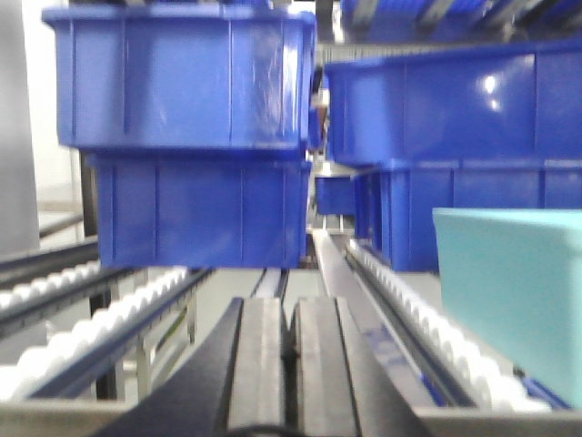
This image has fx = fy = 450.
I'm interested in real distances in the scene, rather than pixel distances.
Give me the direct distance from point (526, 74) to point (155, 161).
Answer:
The distance is about 21.9 inches.
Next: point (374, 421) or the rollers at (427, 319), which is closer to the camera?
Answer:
Point (374, 421) is the nearer one.
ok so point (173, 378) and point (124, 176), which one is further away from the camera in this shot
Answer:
I'd go with point (124, 176).
